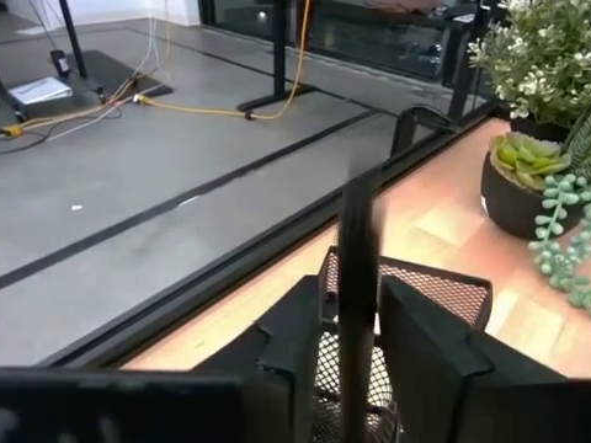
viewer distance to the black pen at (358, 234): 85 millimetres
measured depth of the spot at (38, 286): 1368 millimetres
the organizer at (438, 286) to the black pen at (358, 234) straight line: 184 millimetres
